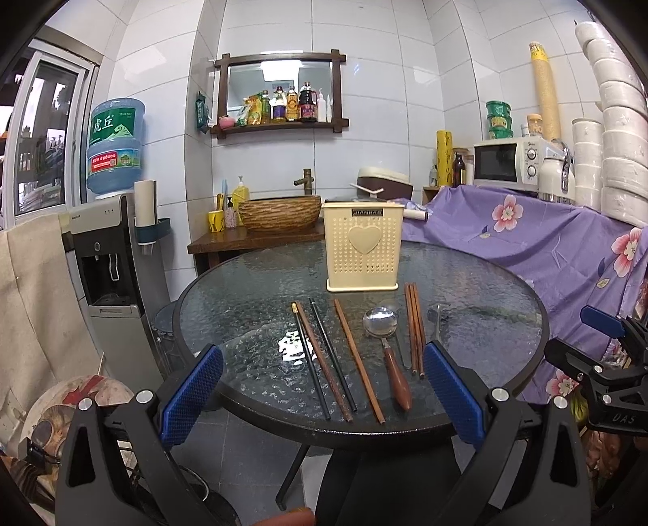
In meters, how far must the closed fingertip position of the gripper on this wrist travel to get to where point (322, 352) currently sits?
0.166

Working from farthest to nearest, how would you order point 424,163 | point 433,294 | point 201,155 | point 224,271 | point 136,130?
point 424,163
point 201,155
point 136,130
point 224,271
point 433,294

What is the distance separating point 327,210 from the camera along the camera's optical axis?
0.404 meters

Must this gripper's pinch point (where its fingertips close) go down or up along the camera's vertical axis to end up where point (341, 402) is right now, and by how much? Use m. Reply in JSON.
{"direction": "down", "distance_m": 0.085}

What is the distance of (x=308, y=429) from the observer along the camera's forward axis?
178mm

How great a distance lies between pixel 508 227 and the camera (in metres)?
0.754

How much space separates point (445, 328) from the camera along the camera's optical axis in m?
0.319

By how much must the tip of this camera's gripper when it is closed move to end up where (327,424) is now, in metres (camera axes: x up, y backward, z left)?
(-0.094, -0.052, -0.003)

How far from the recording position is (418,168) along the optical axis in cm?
141.4

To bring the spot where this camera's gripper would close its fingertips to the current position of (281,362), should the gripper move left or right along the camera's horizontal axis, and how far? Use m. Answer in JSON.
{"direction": "left", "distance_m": 0.048}

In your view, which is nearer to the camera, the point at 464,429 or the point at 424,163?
the point at 464,429

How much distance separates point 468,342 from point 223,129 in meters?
1.402

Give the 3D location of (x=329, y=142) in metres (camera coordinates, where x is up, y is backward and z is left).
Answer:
(0.750, -1.292, -0.032)

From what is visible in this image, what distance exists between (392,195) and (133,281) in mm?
1232

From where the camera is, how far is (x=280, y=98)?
1.104 metres

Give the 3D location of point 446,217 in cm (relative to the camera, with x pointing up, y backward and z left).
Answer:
(25.6, -102.7, -56.7)

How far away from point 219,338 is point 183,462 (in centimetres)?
83.1

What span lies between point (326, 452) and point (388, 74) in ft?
6.657

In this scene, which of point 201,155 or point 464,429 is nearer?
point 464,429

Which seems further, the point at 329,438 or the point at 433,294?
the point at 433,294

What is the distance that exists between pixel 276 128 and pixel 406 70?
980 mm

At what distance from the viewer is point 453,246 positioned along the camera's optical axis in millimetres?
861

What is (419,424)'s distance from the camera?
0.562 ft

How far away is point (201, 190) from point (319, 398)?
118.4 centimetres

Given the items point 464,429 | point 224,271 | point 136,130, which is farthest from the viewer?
point 136,130

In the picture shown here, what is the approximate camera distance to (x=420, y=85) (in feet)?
3.978

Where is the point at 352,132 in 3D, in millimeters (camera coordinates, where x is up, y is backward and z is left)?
(828, -1288, -171)
